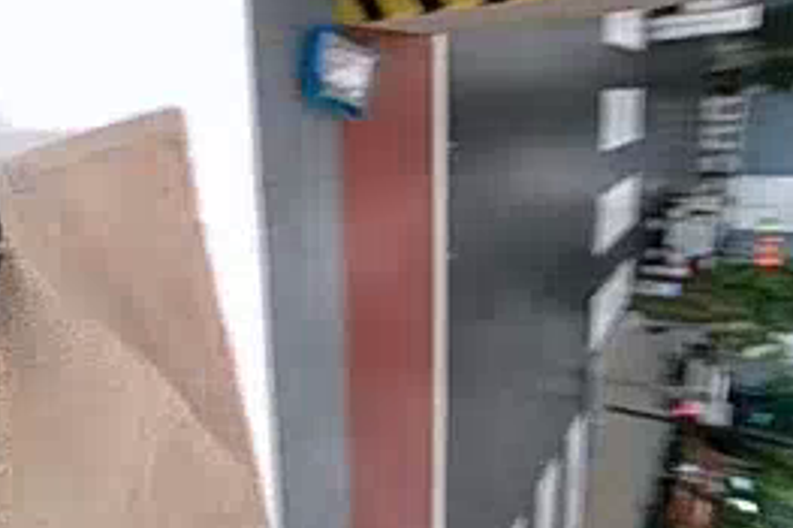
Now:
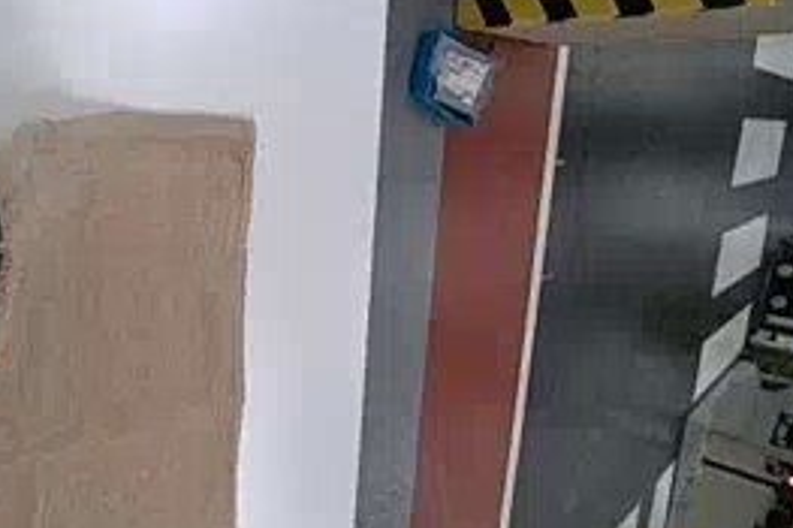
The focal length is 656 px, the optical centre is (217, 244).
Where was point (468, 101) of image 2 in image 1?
[357, 94]
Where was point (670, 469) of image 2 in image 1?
[578, 419]
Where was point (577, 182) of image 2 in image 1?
[469, 161]
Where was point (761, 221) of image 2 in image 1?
[628, 182]
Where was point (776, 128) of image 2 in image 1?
[629, 96]
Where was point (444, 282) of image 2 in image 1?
[353, 272]
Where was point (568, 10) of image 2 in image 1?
[436, 1]
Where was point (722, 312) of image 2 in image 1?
[604, 268]
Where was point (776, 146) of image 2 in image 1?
[632, 112]
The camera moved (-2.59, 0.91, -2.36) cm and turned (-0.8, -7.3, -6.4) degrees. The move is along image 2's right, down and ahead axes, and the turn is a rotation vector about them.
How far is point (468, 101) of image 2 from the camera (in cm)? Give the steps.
Same point in image 1: (357, 94)
Lens distortion: small
Without the rotation = (357, 94) rotated by (0.8, 7.3, 6.4) degrees = (465, 100)
Shift in x = 465 - 468 = -3 px, too small to triangulate
Estimated depth ≈ 198.0 cm
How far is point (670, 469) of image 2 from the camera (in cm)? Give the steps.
Same point in image 1: (578, 419)
Lens distortion: small
Without the rotation = (578, 419) rotated by (0.8, 7.3, 6.4) degrees = (670, 470)
Shift in y = 470 - 469 = 1 px, too small to triangulate
Estimated depth ≈ 544.4 cm
